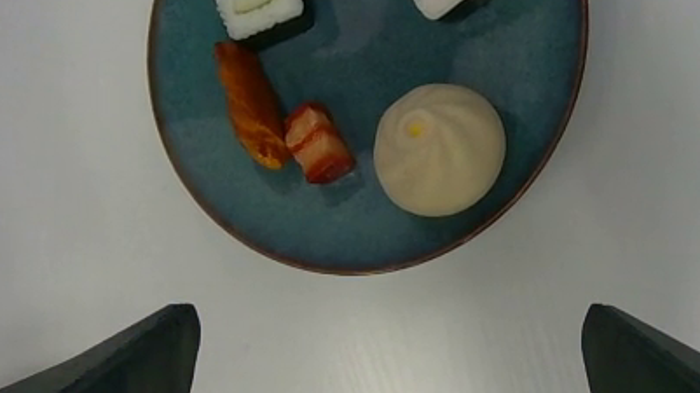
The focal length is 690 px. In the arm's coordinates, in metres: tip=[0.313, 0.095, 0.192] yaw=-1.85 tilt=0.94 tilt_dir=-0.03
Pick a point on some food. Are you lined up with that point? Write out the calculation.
Food: pixel (442, 137)
Spot straight below the gripper: (519, 282)
Gap right in the image ≈ -0.023 m
Gap up in the image ≈ 0.061 m
Image right, in the arm's axes = (cos(yaw), sin(yaw)) = (cos(-1.85), sin(-1.85)) = (-0.276, -0.961)
Image up, in the arm's axes = (-sin(yaw), cos(yaw)) = (0.961, -0.276)
Move = gap right · image right + gap up · image up = -0.023 · (-0.276, -0.961) + 0.061 · (0.961, -0.276) = (0.065, 0.005) m
Goal = tip + move = (0.313, 0.095) + (0.065, 0.005) = (0.378, 0.100) m
Length of the move = √(0.065² + 0.005²) = 0.065 m
Lined up (within 0.02 m)? 0.065 ≥ 0.02, so no
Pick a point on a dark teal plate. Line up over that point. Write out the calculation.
Dark teal plate: pixel (519, 49)
Spot straight below the gripper: (519, 282)
Gap right in the image ≈ 0.005 m
Gap up in the image ≈ 0.103 m
Image right, in the arm's axes = (cos(yaw), sin(yaw)) = (cos(-1.85), sin(-1.85)) = (-0.276, -0.961)
Image up, in the arm's axes = (-sin(yaw), cos(yaw)) = (0.961, -0.276)
Move = gap right · image right + gap up · image up = 0.005 · (-0.276, -0.961) + 0.103 · (0.961, -0.276) = (0.098, -0.033) m
Goal = tip + move = (0.313, 0.095) + (0.098, -0.033) = (0.411, 0.062) m
Length of the move = √(0.098² + (-0.033)²) = 0.103 m
Lined up already (within 0.02 m)? 0.103 ≥ 0.02, so no
